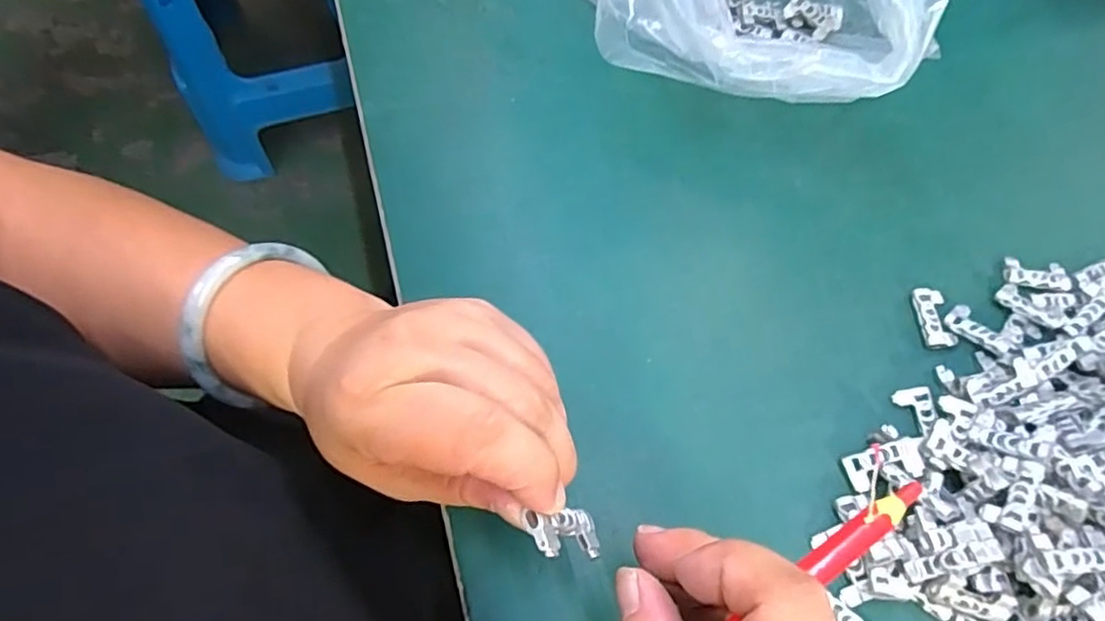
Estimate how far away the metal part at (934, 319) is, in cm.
31.6
